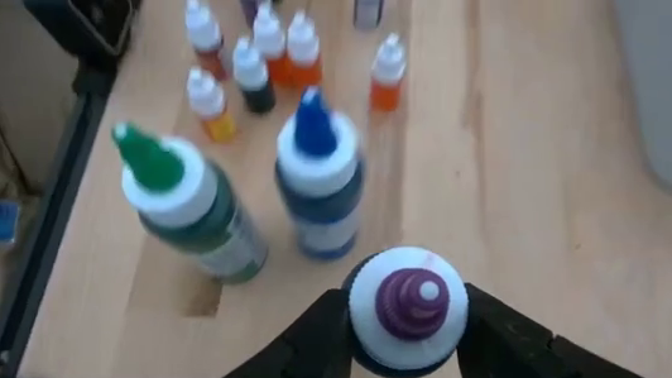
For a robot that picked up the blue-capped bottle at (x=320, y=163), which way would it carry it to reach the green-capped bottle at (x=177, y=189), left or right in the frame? left
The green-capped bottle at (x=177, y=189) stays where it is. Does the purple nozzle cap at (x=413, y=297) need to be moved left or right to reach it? left
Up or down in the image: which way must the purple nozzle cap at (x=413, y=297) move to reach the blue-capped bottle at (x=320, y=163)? up
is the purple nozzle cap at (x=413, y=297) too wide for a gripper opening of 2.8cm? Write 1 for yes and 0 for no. 0
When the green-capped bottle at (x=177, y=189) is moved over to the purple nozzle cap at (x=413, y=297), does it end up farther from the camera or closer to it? closer
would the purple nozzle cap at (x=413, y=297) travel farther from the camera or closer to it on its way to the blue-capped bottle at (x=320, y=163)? farther
